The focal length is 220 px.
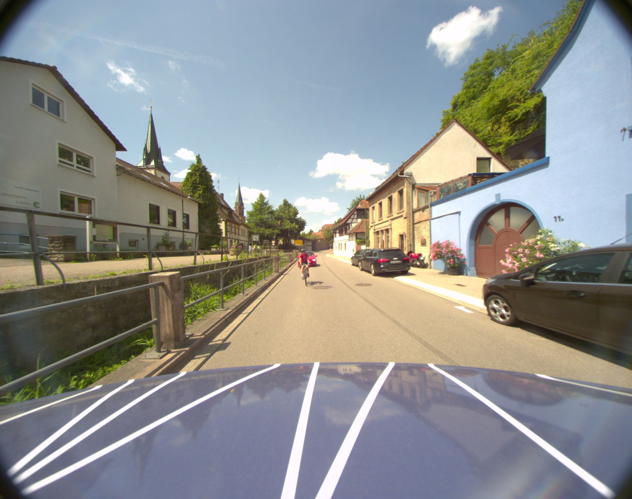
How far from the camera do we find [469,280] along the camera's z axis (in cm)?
997

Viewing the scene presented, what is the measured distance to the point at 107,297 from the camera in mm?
3653

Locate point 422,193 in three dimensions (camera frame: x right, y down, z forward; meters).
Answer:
(7.29, -4.05, 15.38)

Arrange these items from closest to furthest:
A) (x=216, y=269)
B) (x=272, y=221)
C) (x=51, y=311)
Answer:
1. (x=51, y=311)
2. (x=216, y=269)
3. (x=272, y=221)

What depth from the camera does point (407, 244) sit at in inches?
629

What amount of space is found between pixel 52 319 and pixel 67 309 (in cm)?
20

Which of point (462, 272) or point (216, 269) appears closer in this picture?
point (216, 269)

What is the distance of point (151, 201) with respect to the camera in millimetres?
19938

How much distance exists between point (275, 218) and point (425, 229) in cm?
4756

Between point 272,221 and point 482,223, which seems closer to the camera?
point 482,223

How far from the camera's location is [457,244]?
35.9ft

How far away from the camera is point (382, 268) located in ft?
36.1

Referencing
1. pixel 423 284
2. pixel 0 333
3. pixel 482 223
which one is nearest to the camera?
pixel 0 333

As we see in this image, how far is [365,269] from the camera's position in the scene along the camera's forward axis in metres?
14.0

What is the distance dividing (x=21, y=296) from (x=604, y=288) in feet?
23.9

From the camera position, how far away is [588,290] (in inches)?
123

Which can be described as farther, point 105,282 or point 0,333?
point 105,282

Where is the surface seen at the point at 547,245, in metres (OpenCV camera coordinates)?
(6.54, -0.17, 6.31)

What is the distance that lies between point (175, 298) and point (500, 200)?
35.3 ft

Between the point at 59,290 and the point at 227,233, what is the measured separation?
33494mm

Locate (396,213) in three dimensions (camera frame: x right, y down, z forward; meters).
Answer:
(6.35, -3.07, 17.78)

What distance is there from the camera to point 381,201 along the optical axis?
2124 centimetres

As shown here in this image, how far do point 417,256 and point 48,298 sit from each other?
1497 cm
